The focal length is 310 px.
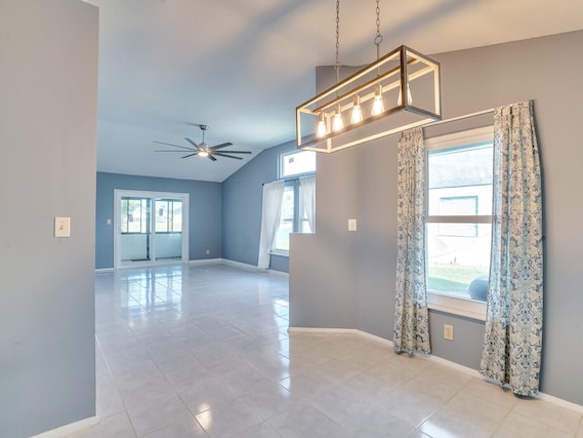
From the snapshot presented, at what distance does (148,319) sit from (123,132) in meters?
3.97

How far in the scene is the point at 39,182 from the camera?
6.20 ft

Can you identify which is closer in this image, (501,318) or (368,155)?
(501,318)

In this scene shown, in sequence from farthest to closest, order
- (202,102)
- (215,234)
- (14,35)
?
1. (215,234)
2. (202,102)
3. (14,35)

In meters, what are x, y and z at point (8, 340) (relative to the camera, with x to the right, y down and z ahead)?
(-1.57, 0.67, 1.80)

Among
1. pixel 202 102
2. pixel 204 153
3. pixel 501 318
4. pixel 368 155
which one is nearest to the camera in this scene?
pixel 501 318

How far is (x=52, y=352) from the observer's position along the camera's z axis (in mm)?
1911

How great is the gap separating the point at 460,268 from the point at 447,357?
78 cm

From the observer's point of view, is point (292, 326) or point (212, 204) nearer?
point (292, 326)

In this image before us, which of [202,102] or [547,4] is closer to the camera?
[547,4]

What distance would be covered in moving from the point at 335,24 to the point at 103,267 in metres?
7.65

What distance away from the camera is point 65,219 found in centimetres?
195

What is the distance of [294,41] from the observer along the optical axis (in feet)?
9.61

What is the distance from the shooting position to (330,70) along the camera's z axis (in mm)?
3472

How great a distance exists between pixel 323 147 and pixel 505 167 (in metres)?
1.94

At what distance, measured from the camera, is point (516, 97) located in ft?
7.30

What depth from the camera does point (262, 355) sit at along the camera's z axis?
2917mm

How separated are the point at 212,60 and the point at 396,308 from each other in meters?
3.14

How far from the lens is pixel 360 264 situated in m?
3.34

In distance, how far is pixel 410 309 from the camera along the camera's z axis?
2787 mm

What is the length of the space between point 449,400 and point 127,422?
215cm

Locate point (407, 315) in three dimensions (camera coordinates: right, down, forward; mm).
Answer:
(1081, 896, 2828)

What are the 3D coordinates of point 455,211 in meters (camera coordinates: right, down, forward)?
(1.45, -0.06, 2.66)
